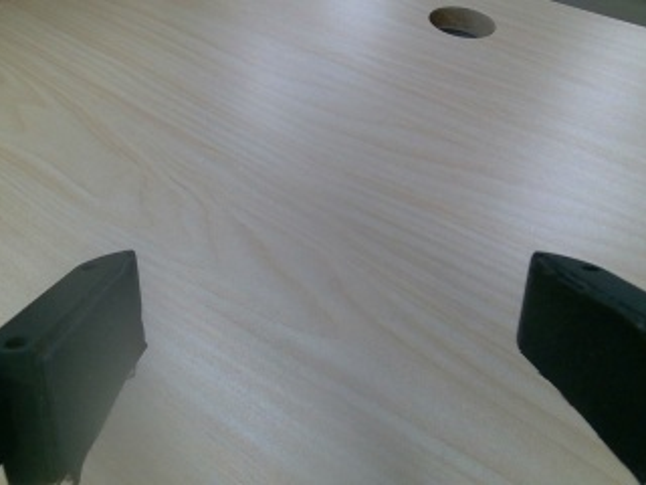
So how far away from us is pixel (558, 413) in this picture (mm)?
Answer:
Approx. 158 mm.
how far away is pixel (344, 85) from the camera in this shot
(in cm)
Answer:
Approx. 27.0 cm.
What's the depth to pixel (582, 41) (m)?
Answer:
Approx. 0.325 m.
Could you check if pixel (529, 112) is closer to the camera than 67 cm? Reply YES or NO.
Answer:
YES.
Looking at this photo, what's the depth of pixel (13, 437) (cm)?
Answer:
Approx. 6.0 cm.
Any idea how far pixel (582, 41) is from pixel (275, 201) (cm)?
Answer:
Approx. 26.8 cm.
